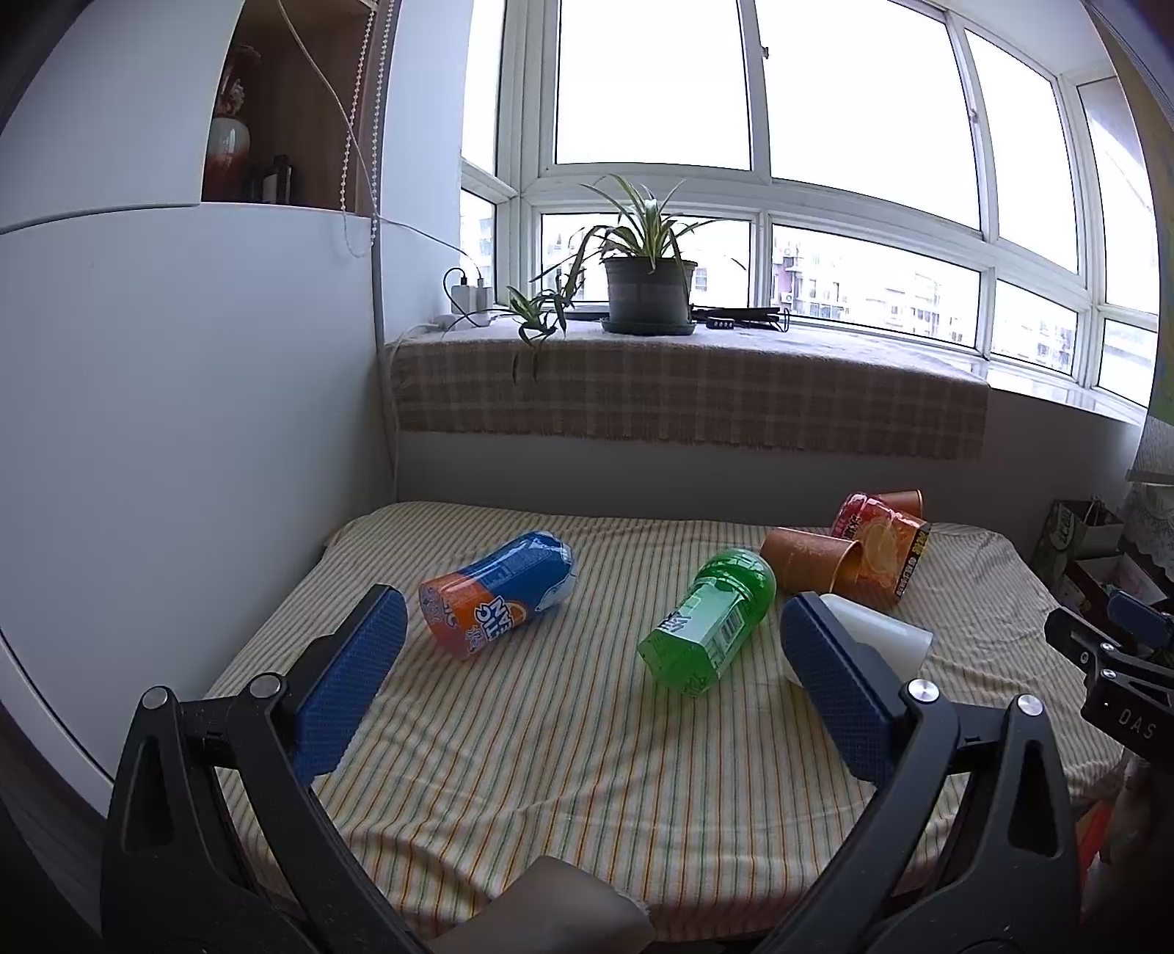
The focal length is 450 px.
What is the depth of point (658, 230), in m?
0.581
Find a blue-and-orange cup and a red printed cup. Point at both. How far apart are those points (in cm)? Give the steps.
Blue-and-orange cup: pixel (500, 591), depth: about 31.3 cm
Red printed cup: pixel (881, 544), depth: about 34.5 cm
Difference in the image plane: about 33.0 cm
Depth difference = 34.5 - 31.3 = 3.2 cm
Distance = sqrt(difference in the image plane^2 + depth difference^2) = sqrt(33.0^2 + 3.2^2) = 33.2 cm
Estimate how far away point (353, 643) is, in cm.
8.1
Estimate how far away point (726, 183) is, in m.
1.050
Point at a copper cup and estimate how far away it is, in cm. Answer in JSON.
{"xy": [808, 562], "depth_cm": 34.3}
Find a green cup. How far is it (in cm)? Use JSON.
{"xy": [709, 621], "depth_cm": 27.7}
